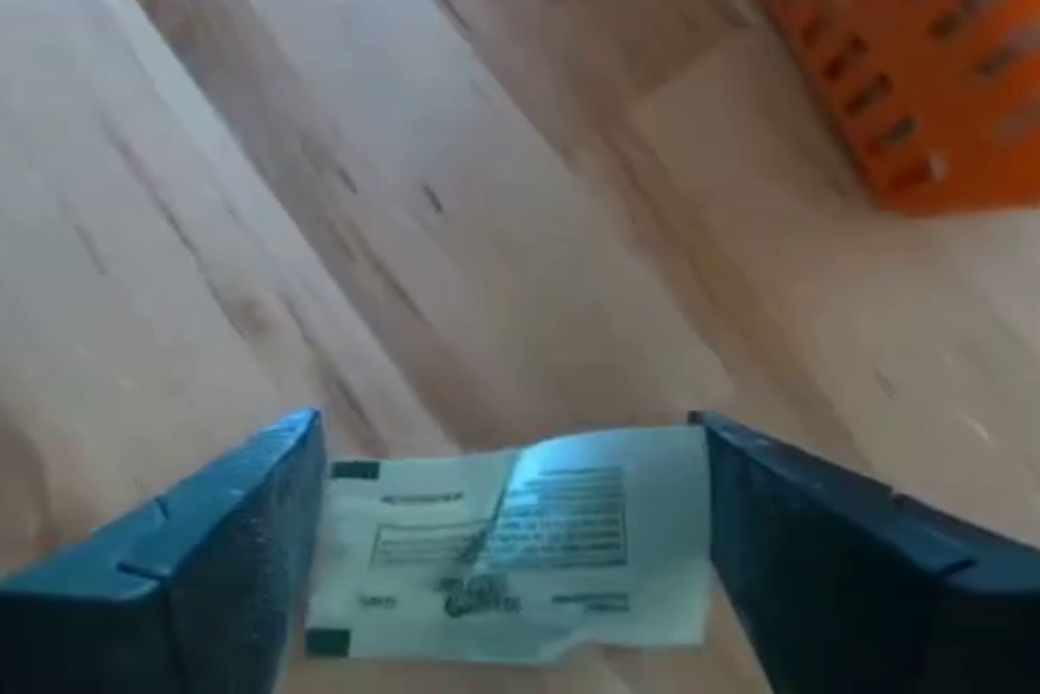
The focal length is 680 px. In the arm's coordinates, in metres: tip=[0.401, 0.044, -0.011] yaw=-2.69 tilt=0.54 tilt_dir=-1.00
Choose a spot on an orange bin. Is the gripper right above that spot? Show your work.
Orange bin: pixel (945, 34)
Going straight down, the gripper lands at: (514, 437)
Gap right in the picture ≈ 0.058 m
Gap up in the picture ≈ 0.054 m
Picture right, in the arm's axes = (cos(yaw), sin(yaw)) = (cos(-2.69), sin(-2.69)) = (-0.900, -0.436)
Picture up, in the arm's axes = (-sin(yaw), cos(yaw)) = (0.436, -0.900)
Move = gap right * picture right + gap up * picture up = 0.058 * (-0.900, -0.436) + 0.054 * (0.436, -0.900) = (-0.029, -0.074) m
Goal = tip + move = (0.401, 0.044) + (-0.029, -0.074) = (0.372, -0.030) m
Length of the move = sqrt((-0.029)^2 + (-0.074)^2) = 0.079 m
Lined up (within 0.02 m)? 0.079 >= 0.02, so no
